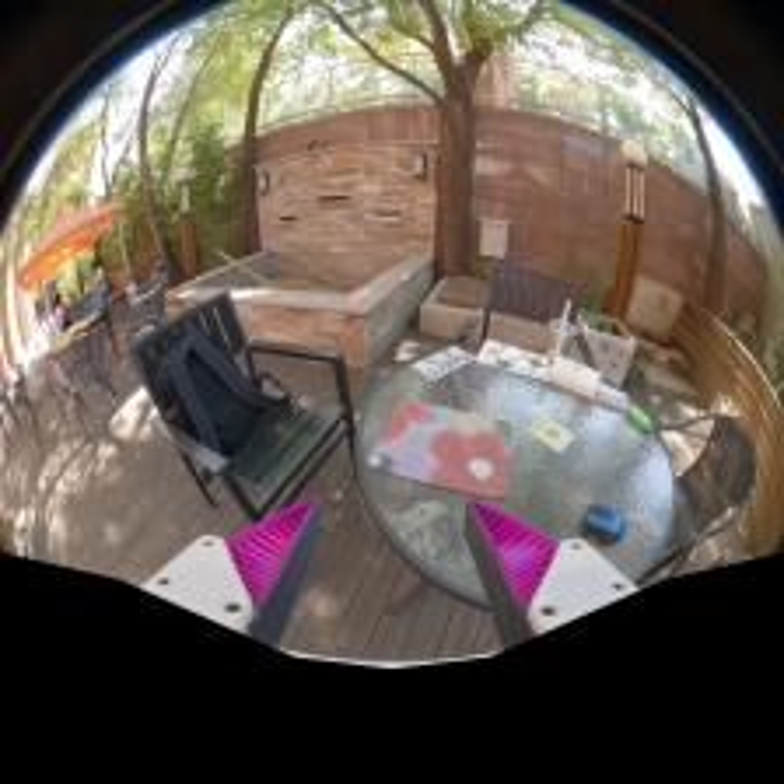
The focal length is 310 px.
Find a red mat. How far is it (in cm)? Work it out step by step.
Position in the image: (449, 446)
Opposite edges: (382, 431), (508, 463)
Apparent span = √((508 - 382)² + (463 - 431)²) = 130 px
True span ≈ 25.5 cm
Depth = focal length · true span / apparent span = 310 · 25.5 / 130 = 60.8 cm
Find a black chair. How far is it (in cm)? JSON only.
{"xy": [288, 460], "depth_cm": 93.8}
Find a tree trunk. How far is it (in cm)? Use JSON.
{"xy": [456, 159], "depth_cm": 241.9}
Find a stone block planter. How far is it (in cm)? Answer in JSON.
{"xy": [327, 299], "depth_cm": 204.5}
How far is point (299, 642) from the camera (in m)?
0.759
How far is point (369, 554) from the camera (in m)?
1.080
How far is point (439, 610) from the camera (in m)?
0.892
